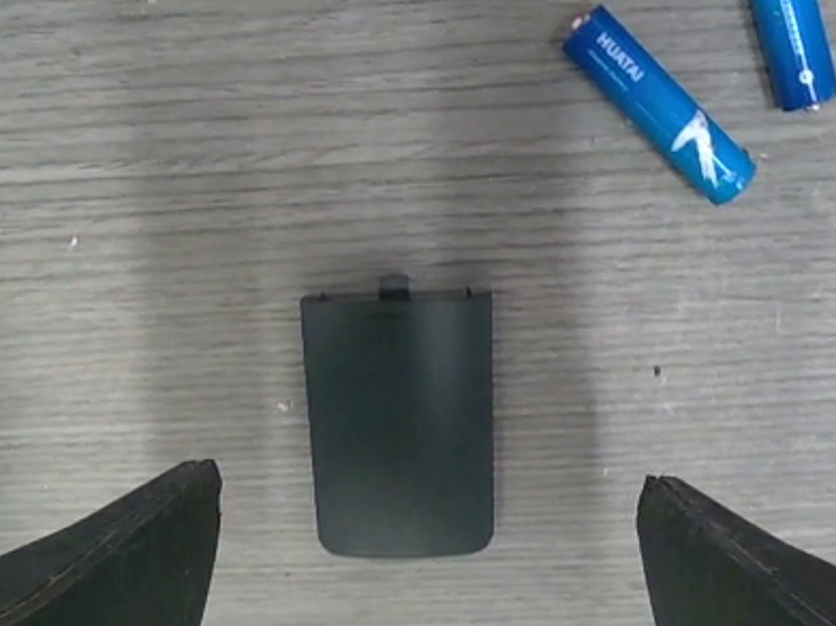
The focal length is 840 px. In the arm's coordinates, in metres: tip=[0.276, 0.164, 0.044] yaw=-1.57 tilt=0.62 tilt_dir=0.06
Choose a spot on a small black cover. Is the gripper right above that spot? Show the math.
Small black cover: at (398, 424)
Going straight down, the gripper lands at: (433, 447)
Error right in the picture ~ -0.008 m
Error up in the picture ~ 0.005 m
Picture right, in the arm's axes = (cos(yaw), sin(yaw)) = (cos(-1.57), sin(-1.57)) = (0.001, -1.000)
Picture up, in the arm's axes = (-sin(yaw), cos(yaw)) = (1.000, 0.001)
Move = error right * picture right + error up * picture up = -0.008 * (0.001, -1.000) + 0.005 * (1.000, 0.001) = (0.005, 0.008) m
New position = tip + move = (0.276, 0.164) + (0.005, 0.008) = (0.281, 0.172) m
Length of the move = sqrt(0.005**2 + 0.008**2) = 0.009 m
Lined up (within 0.02 m)? 0.009 < 0.02, so yes
